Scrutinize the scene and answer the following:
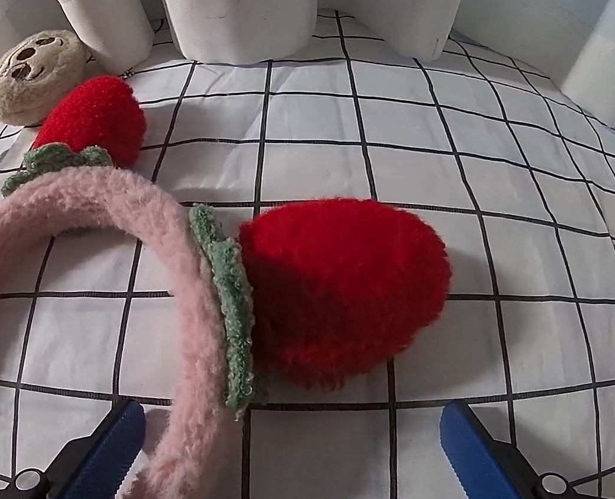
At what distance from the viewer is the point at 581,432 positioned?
101 mm

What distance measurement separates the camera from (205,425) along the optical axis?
7.6cm

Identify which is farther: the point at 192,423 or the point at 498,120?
the point at 498,120

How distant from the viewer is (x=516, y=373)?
114 mm

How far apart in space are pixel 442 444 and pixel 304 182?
11.3cm

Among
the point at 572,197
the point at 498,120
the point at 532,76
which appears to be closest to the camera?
the point at 572,197

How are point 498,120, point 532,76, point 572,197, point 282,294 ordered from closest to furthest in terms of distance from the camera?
point 282,294 < point 572,197 < point 498,120 < point 532,76

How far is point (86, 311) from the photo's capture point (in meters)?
0.12

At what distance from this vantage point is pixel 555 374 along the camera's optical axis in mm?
114

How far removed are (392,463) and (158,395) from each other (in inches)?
3.12

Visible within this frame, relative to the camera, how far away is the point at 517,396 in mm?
110

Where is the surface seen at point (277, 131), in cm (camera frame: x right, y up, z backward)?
(-1.4, 5.7, -16.8)

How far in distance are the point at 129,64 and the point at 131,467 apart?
231 mm

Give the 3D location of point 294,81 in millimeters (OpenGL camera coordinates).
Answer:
(-7, 96, -192)

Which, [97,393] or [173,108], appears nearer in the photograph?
[97,393]

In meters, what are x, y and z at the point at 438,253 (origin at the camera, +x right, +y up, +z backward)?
(0.038, 0.000, -0.103)

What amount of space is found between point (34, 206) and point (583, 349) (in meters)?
0.23

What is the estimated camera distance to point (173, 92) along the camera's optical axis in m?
0.19

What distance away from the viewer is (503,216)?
150 mm

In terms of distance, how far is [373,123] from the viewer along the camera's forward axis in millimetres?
175

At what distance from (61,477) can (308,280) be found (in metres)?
0.08

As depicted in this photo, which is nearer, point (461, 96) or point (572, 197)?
point (572, 197)

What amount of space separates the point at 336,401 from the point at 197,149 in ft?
0.41
